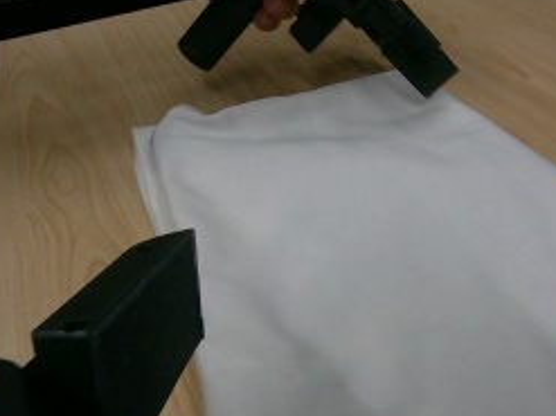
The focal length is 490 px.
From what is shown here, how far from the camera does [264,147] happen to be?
266mm

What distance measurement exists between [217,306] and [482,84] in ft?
0.734

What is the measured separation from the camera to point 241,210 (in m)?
0.236

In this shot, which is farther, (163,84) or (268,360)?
(163,84)

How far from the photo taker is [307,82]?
32.0 cm

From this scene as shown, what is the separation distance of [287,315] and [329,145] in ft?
0.345

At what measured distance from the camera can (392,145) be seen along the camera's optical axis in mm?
256

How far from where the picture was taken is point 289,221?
22.9 centimetres

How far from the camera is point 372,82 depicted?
0.970 ft

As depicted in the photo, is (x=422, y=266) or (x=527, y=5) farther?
(x=527, y=5)

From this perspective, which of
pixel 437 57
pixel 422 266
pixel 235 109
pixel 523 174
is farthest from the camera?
pixel 235 109

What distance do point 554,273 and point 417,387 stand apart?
0.079 metres

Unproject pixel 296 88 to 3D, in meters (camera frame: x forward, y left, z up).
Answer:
(0.315, -0.012, 0.076)

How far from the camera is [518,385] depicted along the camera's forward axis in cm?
16.1

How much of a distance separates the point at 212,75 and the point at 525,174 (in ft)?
0.685

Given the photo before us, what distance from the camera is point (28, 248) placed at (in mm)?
237

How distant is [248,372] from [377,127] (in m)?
0.160

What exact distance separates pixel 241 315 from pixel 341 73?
7.73 inches

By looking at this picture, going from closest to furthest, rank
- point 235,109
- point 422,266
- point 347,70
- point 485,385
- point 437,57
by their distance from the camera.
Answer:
point 485,385 < point 422,266 < point 437,57 < point 235,109 < point 347,70

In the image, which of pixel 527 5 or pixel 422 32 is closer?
pixel 422 32

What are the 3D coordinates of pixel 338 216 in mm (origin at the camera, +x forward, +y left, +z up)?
(228, -29, -4)

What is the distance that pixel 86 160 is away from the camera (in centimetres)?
28.0

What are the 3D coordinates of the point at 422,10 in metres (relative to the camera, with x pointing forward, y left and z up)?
(0.384, -0.116, 0.159)
